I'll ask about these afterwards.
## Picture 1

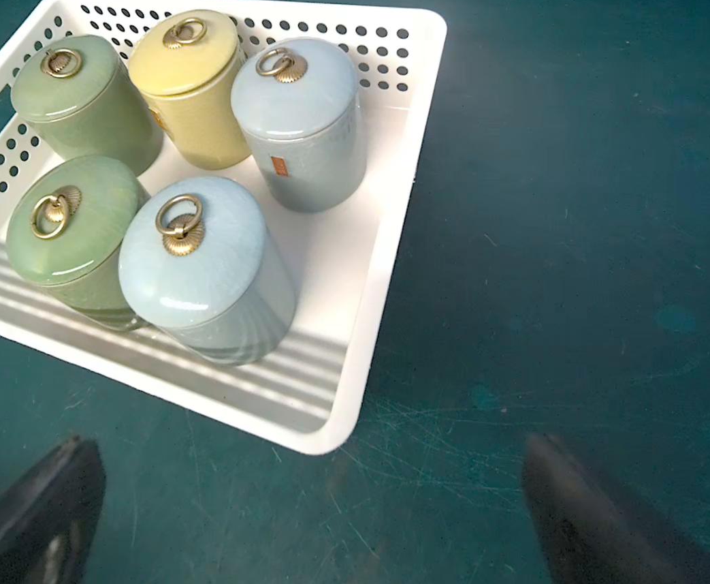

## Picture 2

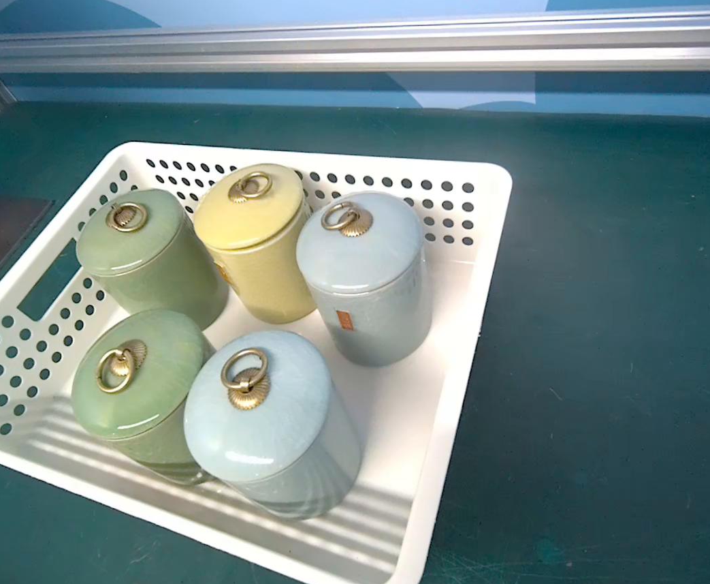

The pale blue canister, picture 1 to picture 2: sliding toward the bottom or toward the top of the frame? toward the bottom
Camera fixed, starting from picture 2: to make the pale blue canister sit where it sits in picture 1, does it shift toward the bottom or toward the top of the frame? toward the top
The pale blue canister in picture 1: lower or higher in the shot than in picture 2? higher
